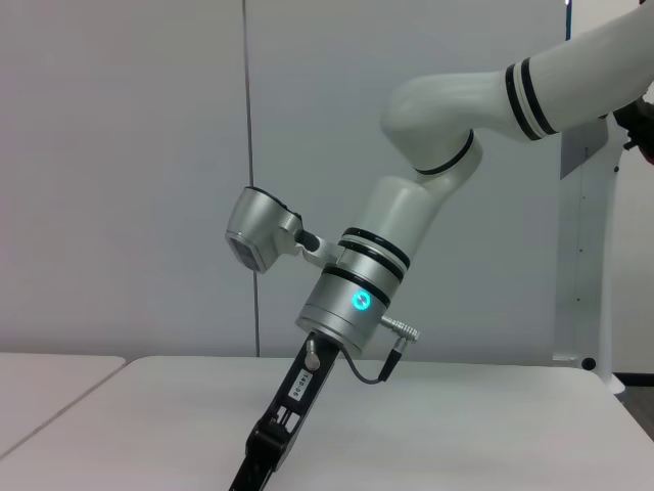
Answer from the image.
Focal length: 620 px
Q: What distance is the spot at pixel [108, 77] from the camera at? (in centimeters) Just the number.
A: 78.9
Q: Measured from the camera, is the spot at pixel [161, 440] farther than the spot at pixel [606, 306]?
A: No.
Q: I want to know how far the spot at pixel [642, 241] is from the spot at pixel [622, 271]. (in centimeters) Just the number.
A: 12.3
